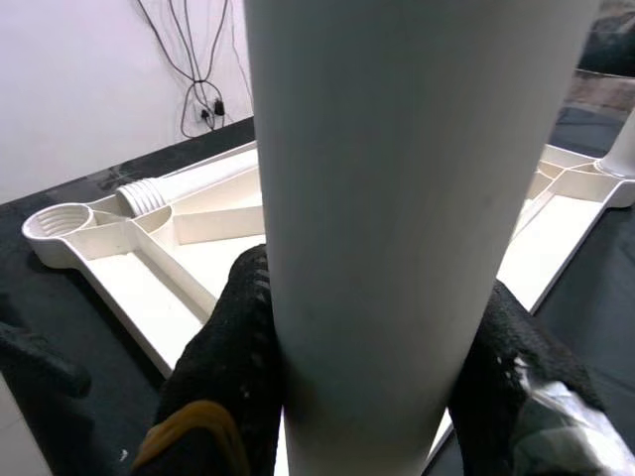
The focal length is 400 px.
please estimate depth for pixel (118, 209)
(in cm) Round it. Roughly 36 centimetres.
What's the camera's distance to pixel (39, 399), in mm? Roughly 258 millimetres.
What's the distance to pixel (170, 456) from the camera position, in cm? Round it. Roughly 6 centimetres.
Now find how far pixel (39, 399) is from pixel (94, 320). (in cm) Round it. Roughly 6 centimetres.
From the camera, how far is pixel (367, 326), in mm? Roughly 54 millimetres.
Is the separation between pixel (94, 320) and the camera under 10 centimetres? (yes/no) No.
